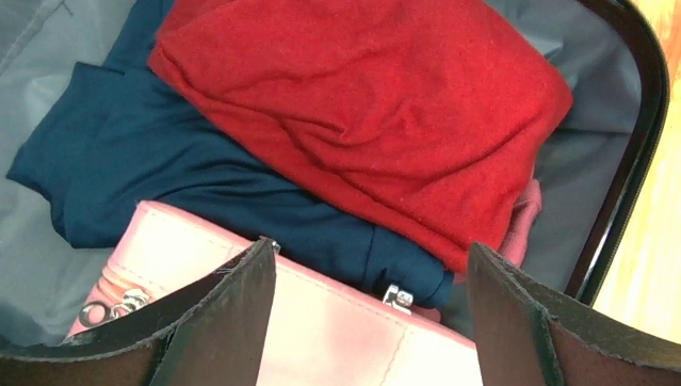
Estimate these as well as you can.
What's the depth of the suitcase @ (649,86) in this frame in cm?
Answer: Somewhere near 26.4 centimeters.
Of pixel (375,283) and the pink bag @ (361,358), which is a longer way from the camera?
Answer: Probably pixel (375,283).
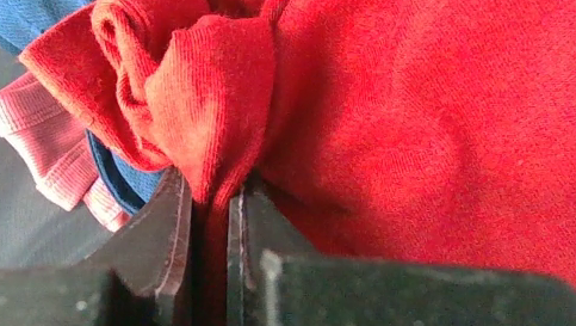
What's the depth of the red garment @ (485,68) in this frame in cm?
Answer: Somewhere near 12.1 centimeters.
Of pixel (28,200) and pixel (215,20), which is a longer way from the camera?
Answer: Probably pixel (28,200).
